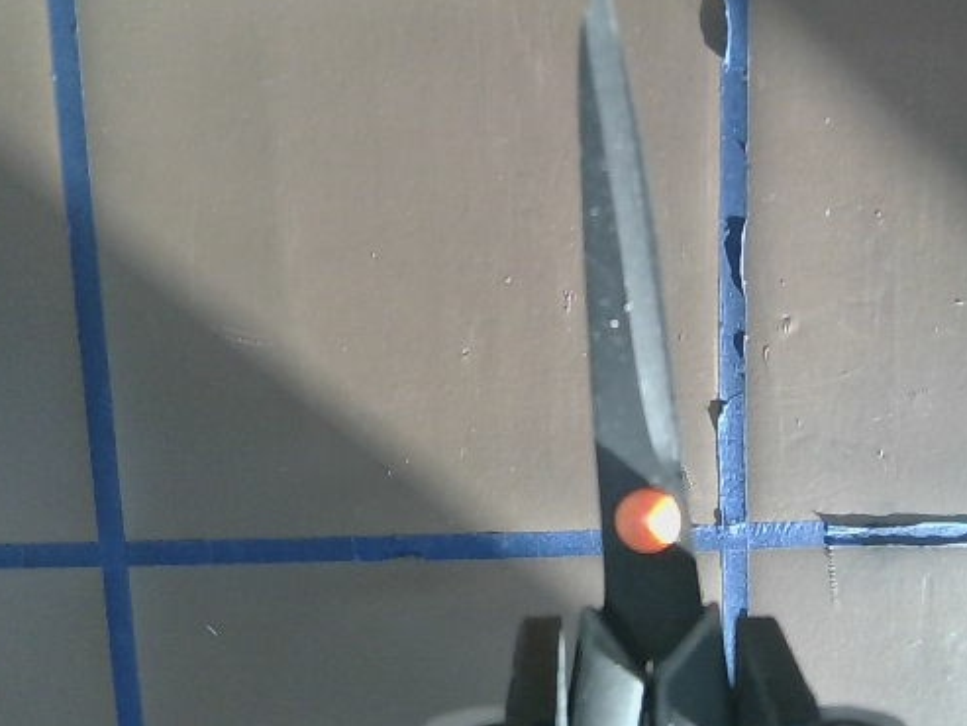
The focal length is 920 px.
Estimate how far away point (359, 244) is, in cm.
33.3
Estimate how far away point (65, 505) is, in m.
0.346
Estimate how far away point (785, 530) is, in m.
0.352
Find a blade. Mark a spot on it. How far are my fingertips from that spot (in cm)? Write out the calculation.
Where the fingertips would meet: at (652, 667), depth ≈ 15.9 cm
Blade: at (652, 589), depth ≈ 14.1 cm
Ahead = object depth − fingertip depth = 14.1 − 15.9 = -1.8 cm
Right of the fingertips ≈ -0.1 cm
Down from the fingertips ≈ -1.6 cm
Distance = √(ahead² + right² + down²) = √((-1.8)² + (-0.1)² + (-1.6)²) = 2.4 cm
